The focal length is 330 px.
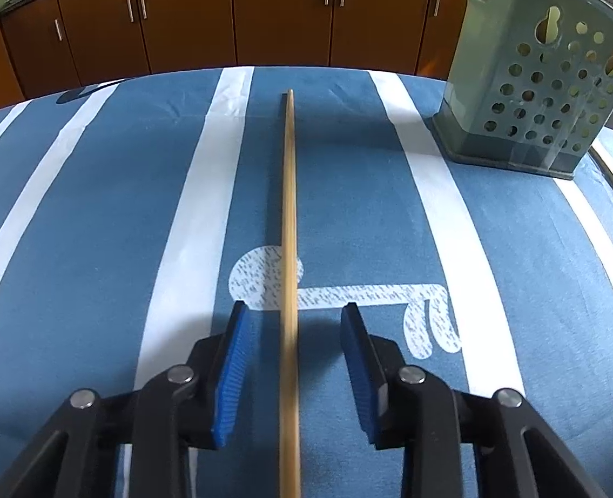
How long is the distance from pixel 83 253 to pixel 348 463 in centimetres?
15.3

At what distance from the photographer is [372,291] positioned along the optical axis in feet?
0.460

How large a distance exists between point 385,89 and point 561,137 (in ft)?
0.490

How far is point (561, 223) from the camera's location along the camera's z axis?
0.568 feet

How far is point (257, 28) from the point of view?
1049 millimetres

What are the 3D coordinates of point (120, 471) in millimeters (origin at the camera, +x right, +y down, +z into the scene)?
(-66, 82, 86)

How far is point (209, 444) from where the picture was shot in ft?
0.211

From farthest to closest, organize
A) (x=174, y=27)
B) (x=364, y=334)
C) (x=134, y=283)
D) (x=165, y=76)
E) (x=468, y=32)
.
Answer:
1. (x=174, y=27)
2. (x=165, y=76)
3. (x=468, y=32)
4. (x=134, y=283)
5. (x=364, y=334)

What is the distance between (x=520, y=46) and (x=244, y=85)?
205 millimetres

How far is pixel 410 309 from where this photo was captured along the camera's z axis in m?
0.136

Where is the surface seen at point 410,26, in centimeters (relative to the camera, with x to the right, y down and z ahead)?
(42.1, -87.0, 105.1)

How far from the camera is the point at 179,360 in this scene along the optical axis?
117mm

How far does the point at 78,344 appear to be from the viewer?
0.114 metres

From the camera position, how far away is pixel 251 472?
94mm

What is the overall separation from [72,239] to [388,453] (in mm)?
179

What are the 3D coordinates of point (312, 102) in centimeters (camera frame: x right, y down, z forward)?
(0.5, -10.8, 23.0)

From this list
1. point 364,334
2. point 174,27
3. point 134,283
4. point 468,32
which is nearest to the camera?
point 364,334

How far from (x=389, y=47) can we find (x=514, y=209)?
1255 millimetres

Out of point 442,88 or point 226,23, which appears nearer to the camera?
point 442,88

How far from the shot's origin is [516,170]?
0.661 feet

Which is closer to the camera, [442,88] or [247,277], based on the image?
[247,277]

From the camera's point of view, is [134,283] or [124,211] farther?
[124,211]

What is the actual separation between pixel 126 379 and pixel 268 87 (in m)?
0.227
